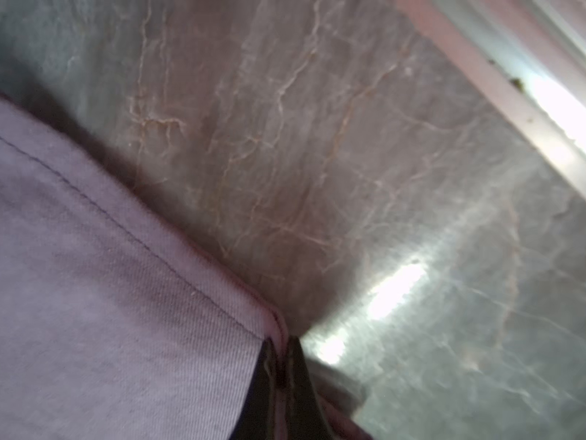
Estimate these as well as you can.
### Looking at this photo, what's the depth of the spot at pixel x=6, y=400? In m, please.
0.104

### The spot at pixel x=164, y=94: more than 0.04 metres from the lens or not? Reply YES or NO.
YES

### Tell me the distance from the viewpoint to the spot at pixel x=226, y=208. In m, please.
0.092

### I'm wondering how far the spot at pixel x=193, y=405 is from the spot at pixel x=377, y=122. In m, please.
0.127

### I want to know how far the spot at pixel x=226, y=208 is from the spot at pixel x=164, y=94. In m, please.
0.044

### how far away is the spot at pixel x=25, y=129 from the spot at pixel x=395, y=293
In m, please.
0.150

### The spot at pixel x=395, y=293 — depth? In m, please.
0.097

